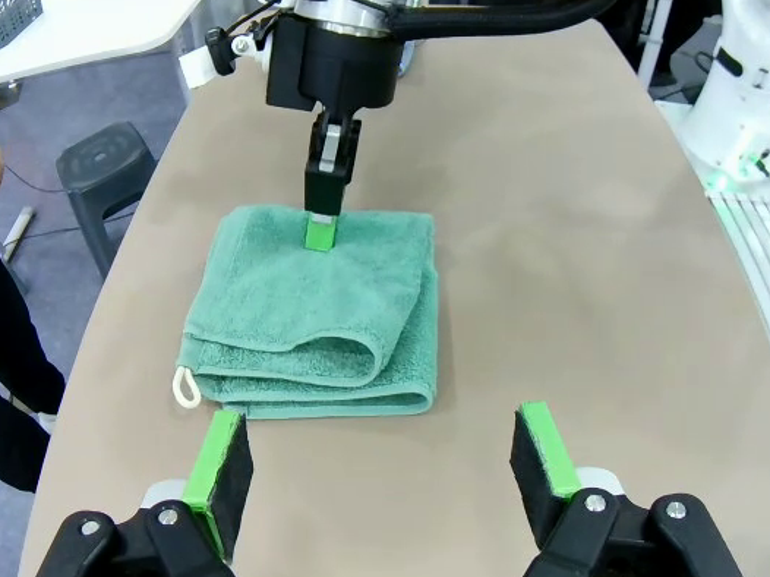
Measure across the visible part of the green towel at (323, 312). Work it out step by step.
Actual size ≈ 18.6 cm
Opposite edges: (191, 312), (436, 312)
Size in the image = 436 - 191 = 245 px
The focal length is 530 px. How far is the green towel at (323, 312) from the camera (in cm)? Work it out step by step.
Distance = focal length * actual size / size in the image = 530 * 18.6 / 245 = 40.2 cm
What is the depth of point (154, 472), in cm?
33.2
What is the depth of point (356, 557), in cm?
29.8
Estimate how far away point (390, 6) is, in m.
0.301
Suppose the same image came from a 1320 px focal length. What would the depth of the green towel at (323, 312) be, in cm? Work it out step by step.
Distance = focal length * actual size / size in the image = 1320 * 18.6 / 245 = 100.2 cm
